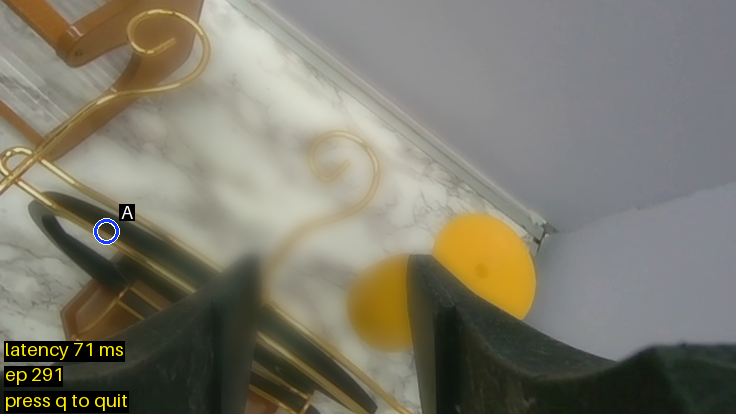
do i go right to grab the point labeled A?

no

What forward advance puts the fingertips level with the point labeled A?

About 2.2 inches along the axis.

